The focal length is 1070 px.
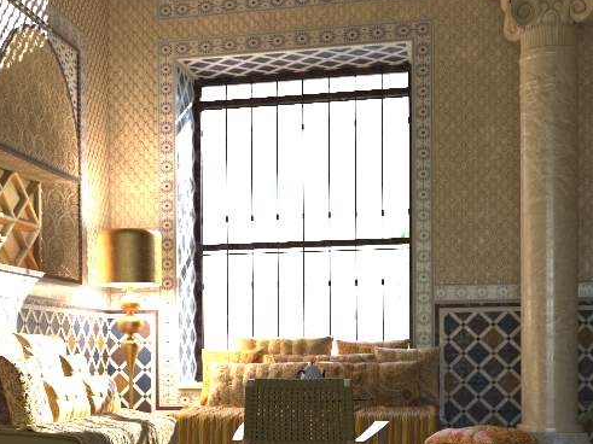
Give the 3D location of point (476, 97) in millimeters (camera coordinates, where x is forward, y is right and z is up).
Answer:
(12706, 2013, 1381)

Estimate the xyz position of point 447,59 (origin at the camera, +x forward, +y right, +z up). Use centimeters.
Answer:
(1281, 169, 181)

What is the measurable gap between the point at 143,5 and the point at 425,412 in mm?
6056

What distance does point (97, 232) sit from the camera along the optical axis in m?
12.7

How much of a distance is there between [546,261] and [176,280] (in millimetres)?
4307

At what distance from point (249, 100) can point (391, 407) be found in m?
4.64

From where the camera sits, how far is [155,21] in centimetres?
1340

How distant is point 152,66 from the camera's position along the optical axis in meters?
13.3

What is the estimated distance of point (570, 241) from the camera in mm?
11508

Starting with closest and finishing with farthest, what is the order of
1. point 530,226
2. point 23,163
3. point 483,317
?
point 23,163
point 530,226
point 483,317

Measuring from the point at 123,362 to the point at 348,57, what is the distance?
15.1 feet

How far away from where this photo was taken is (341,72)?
1395cm

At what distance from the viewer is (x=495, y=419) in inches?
481

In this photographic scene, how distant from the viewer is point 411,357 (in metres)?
12.0

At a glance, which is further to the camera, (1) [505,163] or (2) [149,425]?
(1) [505,163]

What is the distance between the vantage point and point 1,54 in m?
10.2

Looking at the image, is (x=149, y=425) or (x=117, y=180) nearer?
(x=149, y=425)

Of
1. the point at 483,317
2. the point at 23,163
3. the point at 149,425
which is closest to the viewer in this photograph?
the point at 149,425

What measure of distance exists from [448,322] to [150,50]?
4.89 meters

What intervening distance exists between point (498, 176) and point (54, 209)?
4999 mm

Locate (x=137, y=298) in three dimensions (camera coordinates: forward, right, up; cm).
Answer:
(1216, -182, -87)

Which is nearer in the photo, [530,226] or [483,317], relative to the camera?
[530,226]

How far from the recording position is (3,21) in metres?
10.3
